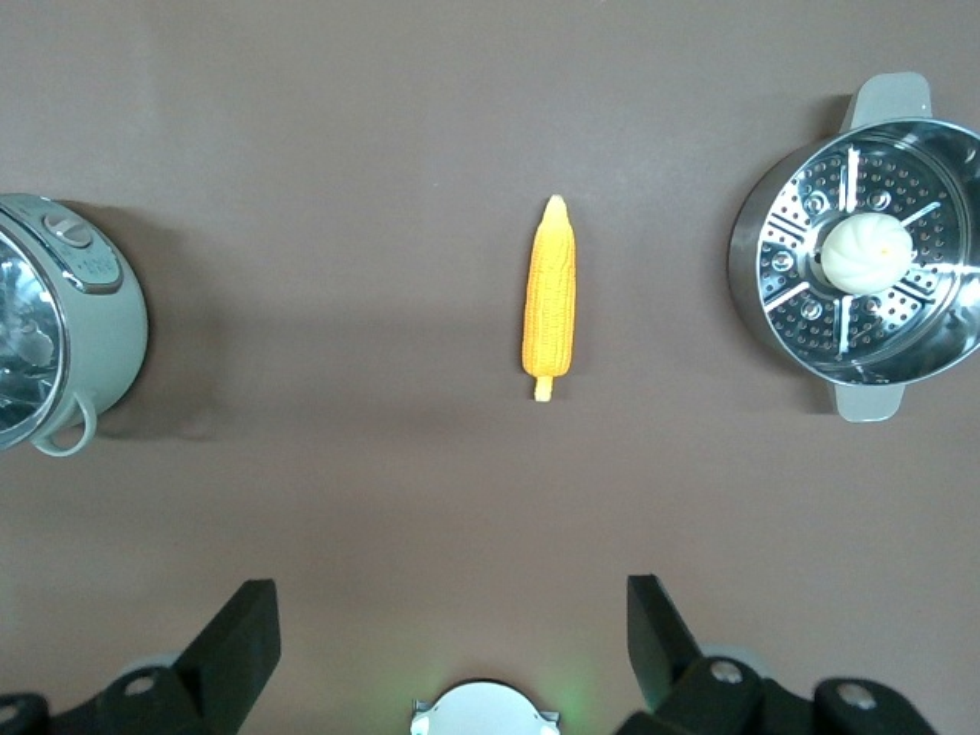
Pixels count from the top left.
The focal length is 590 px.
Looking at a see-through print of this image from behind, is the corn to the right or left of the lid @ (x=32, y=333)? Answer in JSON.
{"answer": "left"}

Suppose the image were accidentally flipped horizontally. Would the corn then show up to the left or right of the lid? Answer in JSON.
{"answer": "left"}

